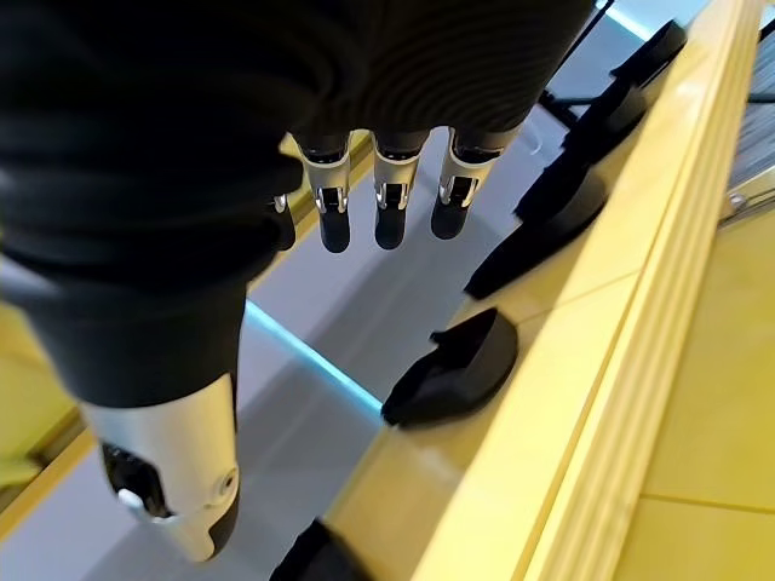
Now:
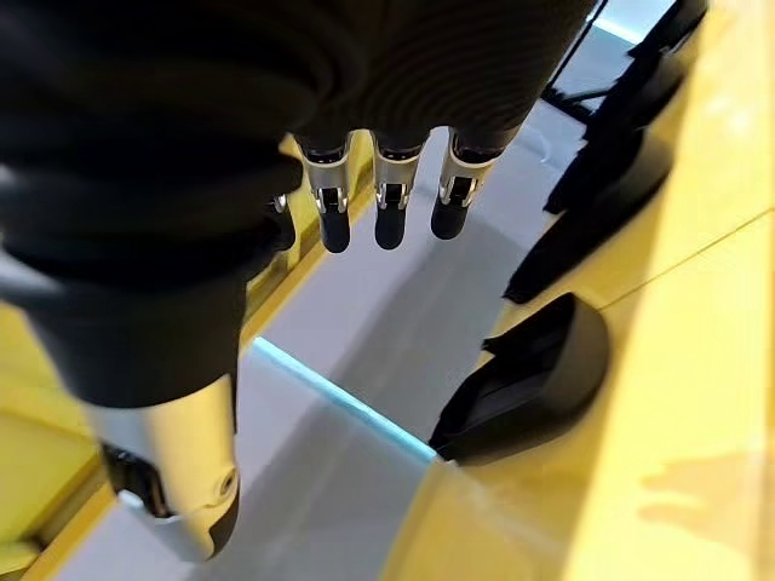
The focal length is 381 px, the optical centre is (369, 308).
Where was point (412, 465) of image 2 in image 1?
[369, 425]
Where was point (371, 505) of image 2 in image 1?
[332, 452]
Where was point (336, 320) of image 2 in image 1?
[315, 290]
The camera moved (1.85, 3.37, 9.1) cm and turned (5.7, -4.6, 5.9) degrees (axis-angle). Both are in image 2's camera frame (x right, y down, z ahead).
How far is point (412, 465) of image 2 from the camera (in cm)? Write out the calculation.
Same point in image 1: (369, 425)
Lens distortion: small
With the camera's turn undone = (369, 425) rotated by (-5.7, 4.6, -5.9) degrees = (415, 466)
Parallax in x = 415 - 412 = 3 px, too small to triangulate
Depth ≈ 75.5 cm
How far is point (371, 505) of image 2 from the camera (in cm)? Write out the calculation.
Same point in image 1: (332, 452)
Lens distortion: small
With the camera's turn undone = (332, 452) rotated by (-5.7, 4.6, -5.9) degrees = (379, 498)
Parallax in x = 379 - 371 = 8 px, too small to triangulate
Depth ≈ 71.0 cm
